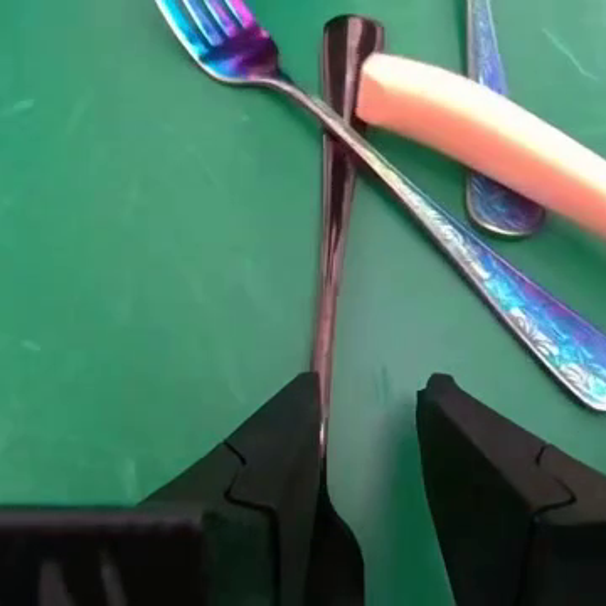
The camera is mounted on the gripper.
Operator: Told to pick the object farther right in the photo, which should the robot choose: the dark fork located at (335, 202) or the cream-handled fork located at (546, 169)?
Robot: the cream-handled fork
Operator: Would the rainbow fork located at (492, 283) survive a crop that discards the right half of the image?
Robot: no
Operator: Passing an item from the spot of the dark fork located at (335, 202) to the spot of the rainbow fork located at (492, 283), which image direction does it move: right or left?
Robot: right
